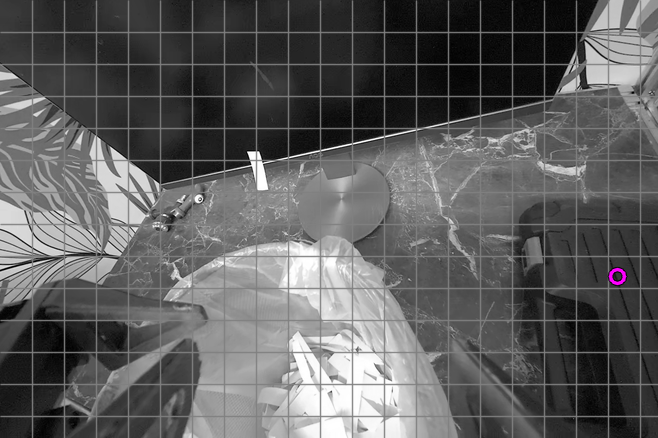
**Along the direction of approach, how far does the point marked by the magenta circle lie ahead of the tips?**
16.4 cm

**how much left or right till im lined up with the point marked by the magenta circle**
32.7 cm right

